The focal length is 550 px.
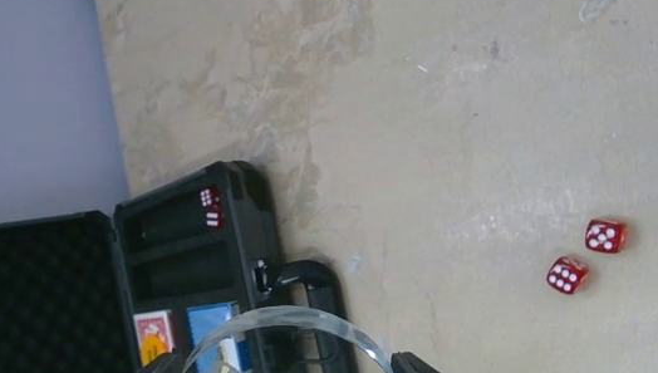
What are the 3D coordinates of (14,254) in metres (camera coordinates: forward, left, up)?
(0.536, 0.324, -0.069)

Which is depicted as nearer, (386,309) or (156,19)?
(386,309)

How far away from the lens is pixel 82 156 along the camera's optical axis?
2.168 ft

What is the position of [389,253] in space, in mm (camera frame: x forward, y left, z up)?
(425, -47, -52)

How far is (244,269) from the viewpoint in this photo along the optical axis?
45.4 cm

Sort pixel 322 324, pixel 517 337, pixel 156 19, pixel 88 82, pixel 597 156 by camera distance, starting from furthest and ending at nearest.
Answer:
pixel 88 82, pixel 156 19, pixel 517 337, pixel 597 156, pixel 322 324

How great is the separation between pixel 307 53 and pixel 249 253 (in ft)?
0.575

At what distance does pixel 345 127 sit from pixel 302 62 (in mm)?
74

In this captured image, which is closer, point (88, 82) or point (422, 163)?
point (422, 163)

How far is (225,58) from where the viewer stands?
53.6 centimetres

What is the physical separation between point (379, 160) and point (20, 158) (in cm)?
43.2

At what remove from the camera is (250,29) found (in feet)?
1.677

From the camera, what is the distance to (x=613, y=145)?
323mm

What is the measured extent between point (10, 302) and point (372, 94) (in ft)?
1.355

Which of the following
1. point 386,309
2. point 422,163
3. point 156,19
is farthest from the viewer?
point 156,19

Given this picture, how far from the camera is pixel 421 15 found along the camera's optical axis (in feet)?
1.310

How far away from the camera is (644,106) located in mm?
313

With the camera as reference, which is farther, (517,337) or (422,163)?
(422,163)

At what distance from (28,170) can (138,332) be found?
0.232m

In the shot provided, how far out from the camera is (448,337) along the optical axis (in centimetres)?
39.6

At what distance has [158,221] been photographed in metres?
0.569

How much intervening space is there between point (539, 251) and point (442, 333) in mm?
95

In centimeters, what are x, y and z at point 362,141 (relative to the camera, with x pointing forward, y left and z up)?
(43.7, -2.5, 3.5)
